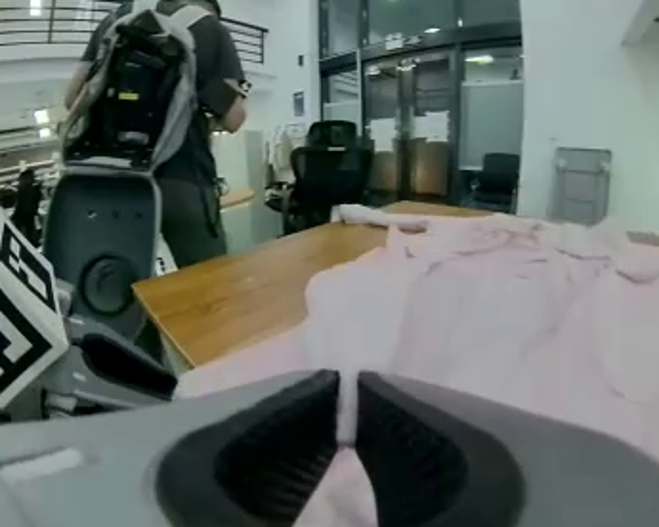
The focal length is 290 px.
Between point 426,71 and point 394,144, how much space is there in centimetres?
125.7

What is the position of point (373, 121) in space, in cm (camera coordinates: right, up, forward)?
(72.8, 240.3, 447.1)

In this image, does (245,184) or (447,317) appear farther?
(245,184)

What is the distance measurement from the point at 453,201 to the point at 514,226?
372.4 cm

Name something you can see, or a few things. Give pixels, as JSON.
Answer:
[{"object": "backpack", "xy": [149, 105]}]

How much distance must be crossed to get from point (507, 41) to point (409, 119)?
72.34 inches

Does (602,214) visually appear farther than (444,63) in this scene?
No

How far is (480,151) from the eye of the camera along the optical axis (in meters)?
3.587

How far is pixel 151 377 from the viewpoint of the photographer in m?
0.228

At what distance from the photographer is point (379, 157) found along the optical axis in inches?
182.17

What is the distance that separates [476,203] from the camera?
3384mm

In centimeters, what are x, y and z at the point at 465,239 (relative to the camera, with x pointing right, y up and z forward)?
(29.4, 4.8, 58.5)

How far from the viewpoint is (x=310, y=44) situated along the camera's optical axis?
14.442 ft

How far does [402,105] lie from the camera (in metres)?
4.051

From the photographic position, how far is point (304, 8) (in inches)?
163.75

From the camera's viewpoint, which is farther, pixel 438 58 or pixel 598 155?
pixel 438 58

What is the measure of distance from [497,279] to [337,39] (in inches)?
228.07

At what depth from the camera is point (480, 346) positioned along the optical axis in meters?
0.288
